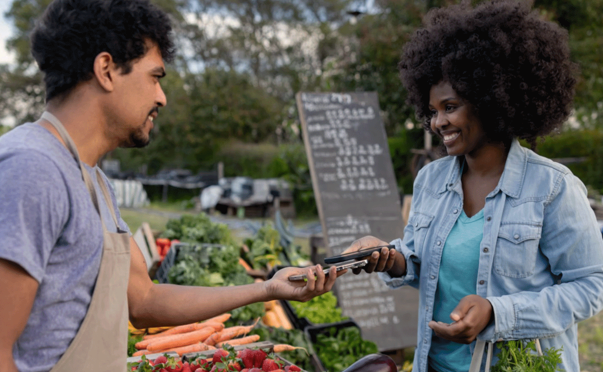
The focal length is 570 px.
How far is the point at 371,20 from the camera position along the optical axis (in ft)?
50.8

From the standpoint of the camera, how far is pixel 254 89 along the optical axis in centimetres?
2514

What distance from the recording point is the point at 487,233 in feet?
6.82

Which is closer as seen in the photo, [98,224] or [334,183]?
[98,224]

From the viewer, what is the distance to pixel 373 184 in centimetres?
581

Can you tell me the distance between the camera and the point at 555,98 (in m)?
2.23

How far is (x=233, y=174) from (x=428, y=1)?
11.4m

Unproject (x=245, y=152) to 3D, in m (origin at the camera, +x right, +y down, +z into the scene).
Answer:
(-2.23, -1.35, 23.04)

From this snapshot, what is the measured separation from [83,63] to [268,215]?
53.6ft

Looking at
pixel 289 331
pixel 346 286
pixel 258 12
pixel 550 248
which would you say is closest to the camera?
pixel 550 248

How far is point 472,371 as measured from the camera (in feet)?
6.11

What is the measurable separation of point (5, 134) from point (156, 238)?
5104mm

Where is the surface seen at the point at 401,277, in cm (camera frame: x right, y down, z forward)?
(42, 39, 240)

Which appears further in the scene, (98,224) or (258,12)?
(258,12)

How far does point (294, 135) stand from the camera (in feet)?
58.7

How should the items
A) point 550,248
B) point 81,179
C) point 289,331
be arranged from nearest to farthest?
point 81,179 → point 550,248 → point 289,331

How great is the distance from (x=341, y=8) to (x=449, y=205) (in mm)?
33474

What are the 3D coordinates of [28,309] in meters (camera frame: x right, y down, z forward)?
(-0.54, 0.24, 1.13)

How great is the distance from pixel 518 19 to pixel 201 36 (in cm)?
3247

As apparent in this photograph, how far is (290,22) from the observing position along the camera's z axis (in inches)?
1310

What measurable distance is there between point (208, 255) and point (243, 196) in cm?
1277

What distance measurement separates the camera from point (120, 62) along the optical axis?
1330 mm

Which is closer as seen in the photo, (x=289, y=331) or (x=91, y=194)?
(x=91, y=194)
